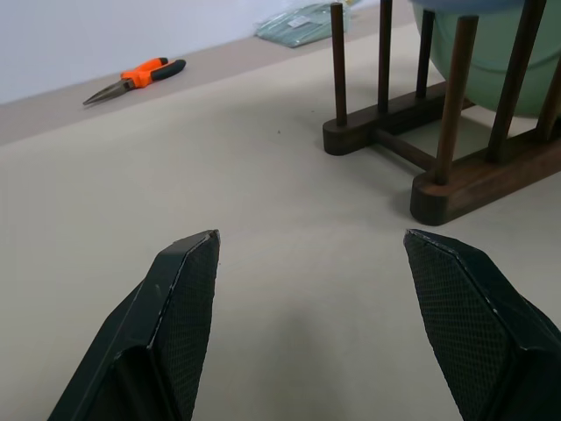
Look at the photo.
In this photo, does point (493, 379) lie less than 3 centimetres from the point the shot was taken from? Reply YES or NO.
NO

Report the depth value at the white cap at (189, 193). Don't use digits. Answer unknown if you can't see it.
unknown

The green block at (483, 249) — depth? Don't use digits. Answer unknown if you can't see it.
unknown

Find a rack and give the pixel. Answer unknown if you can't see it.
(455, 179)

Estimate how far from the lens point (339, 220) is. Don't use digits.
twenty centimetres

